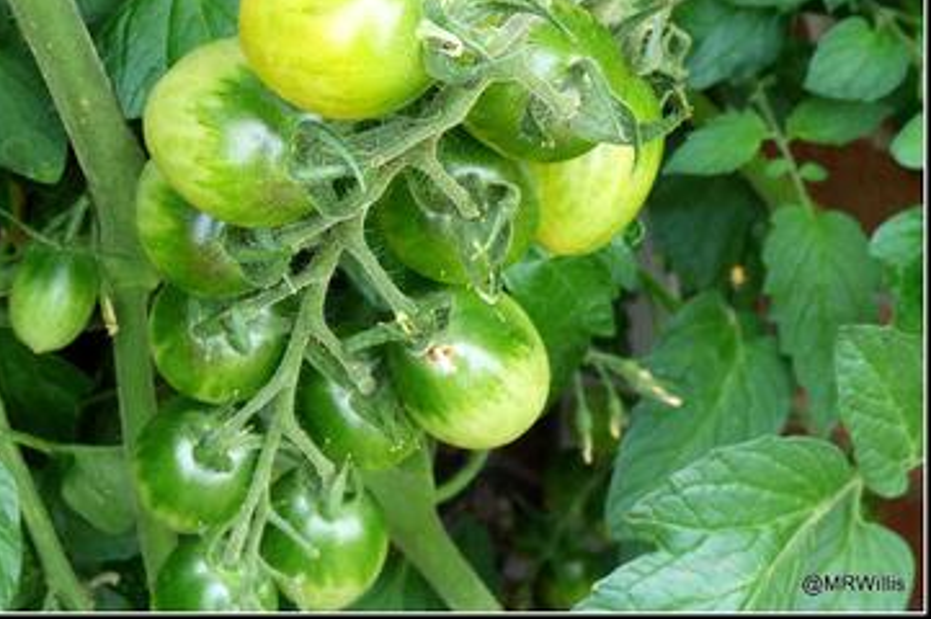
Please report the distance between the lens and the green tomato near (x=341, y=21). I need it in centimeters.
38.8
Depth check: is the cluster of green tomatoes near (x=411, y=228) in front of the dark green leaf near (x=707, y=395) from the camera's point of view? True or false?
True
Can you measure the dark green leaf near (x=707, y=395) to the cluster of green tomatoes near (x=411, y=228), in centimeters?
23.3
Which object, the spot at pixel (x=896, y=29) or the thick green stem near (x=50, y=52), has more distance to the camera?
spot at pixel (x=896, y=29)
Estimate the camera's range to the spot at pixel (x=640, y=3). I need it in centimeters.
42.7
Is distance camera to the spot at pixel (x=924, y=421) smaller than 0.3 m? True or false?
False
